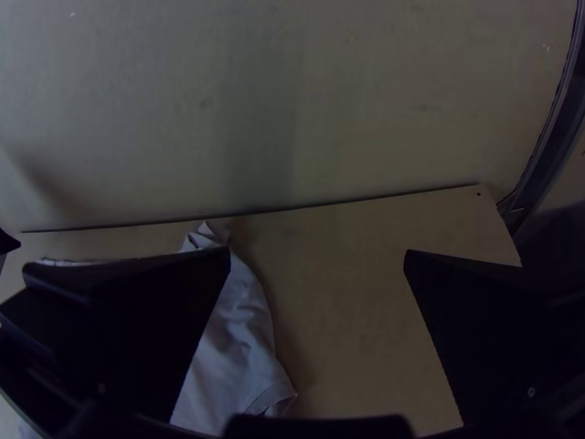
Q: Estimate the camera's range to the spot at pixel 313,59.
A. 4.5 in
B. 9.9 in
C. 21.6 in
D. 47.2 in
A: B
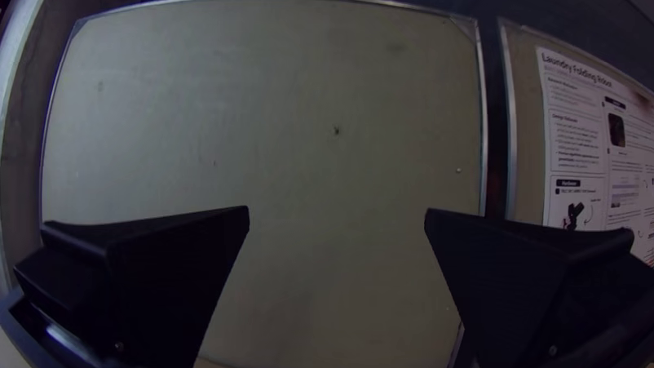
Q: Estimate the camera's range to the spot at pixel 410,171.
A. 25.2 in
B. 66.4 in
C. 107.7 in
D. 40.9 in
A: A
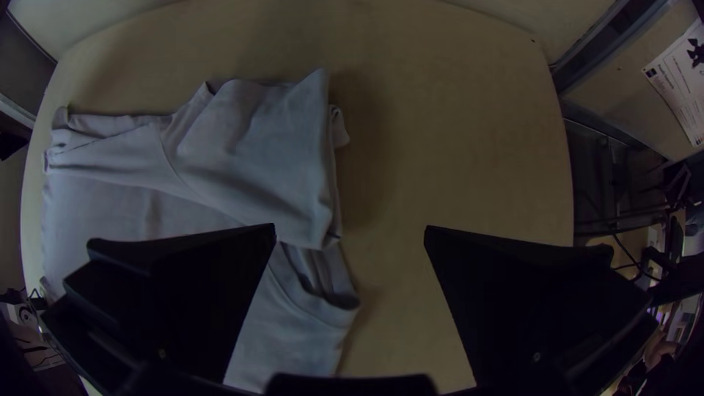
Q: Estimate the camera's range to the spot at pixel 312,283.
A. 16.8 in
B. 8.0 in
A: B
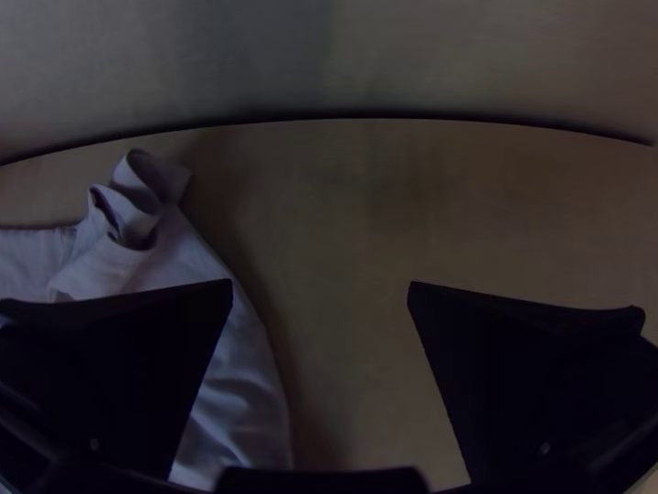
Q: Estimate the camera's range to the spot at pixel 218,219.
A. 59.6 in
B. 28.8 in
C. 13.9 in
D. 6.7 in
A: D
